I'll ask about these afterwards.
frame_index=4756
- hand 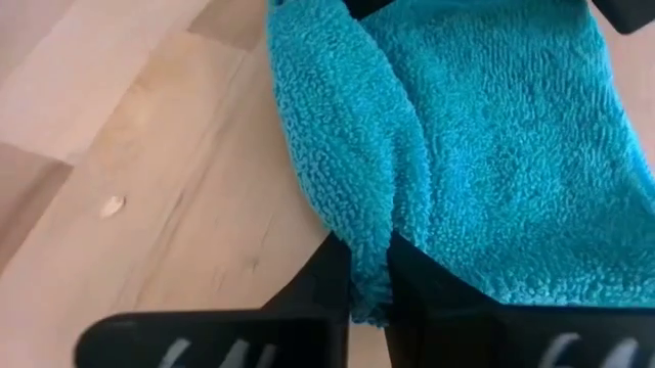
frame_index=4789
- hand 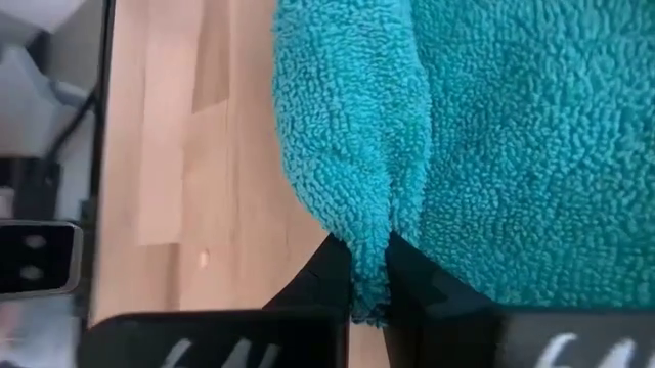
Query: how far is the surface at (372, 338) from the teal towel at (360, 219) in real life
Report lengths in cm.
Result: 3.4
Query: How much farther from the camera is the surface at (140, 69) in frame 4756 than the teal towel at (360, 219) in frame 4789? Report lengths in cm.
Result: 2.2
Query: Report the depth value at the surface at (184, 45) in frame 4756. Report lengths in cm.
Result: 11.9
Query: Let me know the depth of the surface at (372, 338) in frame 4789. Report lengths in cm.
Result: 9.4
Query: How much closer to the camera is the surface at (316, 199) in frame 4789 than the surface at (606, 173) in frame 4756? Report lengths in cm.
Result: 2.0
